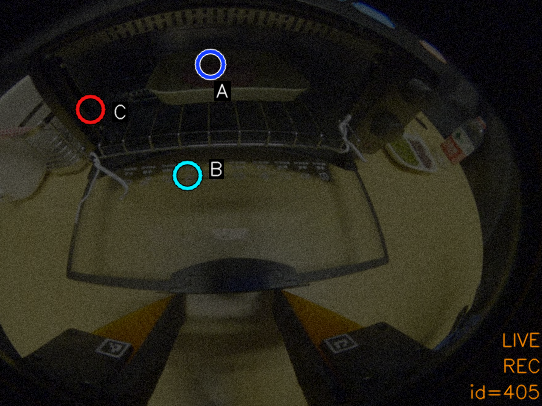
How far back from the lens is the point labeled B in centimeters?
17.7 cm

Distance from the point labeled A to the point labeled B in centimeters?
16.3 cm

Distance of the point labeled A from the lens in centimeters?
17.4 cm

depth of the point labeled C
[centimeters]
10.1 cm

